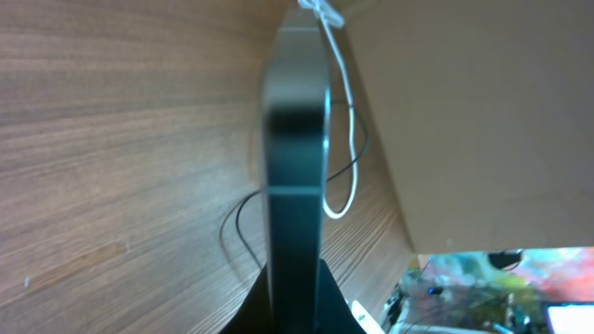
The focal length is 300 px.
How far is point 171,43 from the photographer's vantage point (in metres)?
0.434

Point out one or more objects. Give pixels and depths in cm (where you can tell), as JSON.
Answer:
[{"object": "white cable", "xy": [352, 124]}, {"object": "phone", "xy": [297, 159], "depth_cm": 4.6}]

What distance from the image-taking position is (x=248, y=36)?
0.561 metres

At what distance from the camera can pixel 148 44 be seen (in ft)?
1.336

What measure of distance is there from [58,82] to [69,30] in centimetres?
6.6

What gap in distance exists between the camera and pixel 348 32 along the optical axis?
2.920 feet

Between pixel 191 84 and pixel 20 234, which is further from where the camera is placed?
pixel 191 84

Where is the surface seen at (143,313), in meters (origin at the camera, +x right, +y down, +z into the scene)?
(-0.174, 0.164, 0.336)

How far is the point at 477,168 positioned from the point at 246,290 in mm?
680

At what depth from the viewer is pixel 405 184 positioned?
918 millimetres

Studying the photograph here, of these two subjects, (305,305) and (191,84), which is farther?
(191,84)

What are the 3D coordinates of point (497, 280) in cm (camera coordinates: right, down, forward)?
(147.8, 83.4, 220.6)

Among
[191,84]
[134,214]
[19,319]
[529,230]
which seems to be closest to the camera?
[19,319]

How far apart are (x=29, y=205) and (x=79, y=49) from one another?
181 millimetres

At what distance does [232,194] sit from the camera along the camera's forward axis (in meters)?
0.462

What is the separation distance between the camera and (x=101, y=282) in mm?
312

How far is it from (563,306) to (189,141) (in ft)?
8.604

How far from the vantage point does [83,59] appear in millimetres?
342
